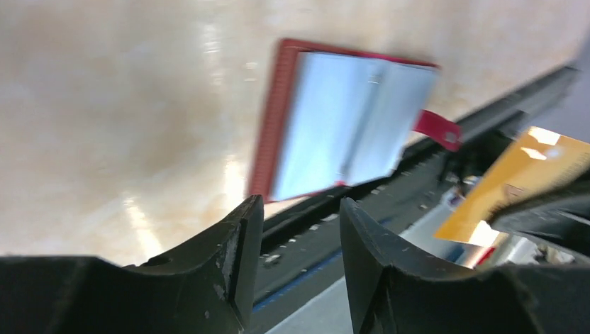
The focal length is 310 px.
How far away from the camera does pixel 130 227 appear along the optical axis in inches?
6.19

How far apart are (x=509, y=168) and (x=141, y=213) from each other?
196 mm

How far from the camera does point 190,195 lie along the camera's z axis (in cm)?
17.0

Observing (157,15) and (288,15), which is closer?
(157,15)

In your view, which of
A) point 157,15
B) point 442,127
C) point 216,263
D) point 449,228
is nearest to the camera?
point 216,263

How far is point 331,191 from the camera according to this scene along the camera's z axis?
0.892 feet

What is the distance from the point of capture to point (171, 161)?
0.152 m

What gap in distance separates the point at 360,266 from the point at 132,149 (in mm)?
109

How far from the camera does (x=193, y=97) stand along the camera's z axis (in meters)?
0.141

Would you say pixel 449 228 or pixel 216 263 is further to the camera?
pixel 449 228

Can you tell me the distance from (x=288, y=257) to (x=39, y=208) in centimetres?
18.5

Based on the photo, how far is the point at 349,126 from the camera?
0.209 m

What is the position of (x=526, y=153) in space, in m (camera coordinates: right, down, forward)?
(0.122, -0.007, 0.158)

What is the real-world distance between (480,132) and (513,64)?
8.6 cm

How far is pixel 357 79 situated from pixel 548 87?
506 millimetres

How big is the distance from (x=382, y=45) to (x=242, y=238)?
0.535 ft

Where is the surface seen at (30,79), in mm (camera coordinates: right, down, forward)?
(-89, -29, 103)

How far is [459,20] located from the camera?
0.238 meters

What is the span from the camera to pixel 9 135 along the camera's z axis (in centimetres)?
10.8

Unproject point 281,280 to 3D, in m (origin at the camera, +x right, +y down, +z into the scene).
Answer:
(-0.012, 0.104, 0.281)

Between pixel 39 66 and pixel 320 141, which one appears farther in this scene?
pixel 320 141

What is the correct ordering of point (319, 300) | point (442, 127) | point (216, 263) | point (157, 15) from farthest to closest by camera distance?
point (319, 300)
point (442, 127)
point (157, 15)
point (216, 263)

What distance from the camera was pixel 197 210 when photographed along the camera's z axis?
0.179m
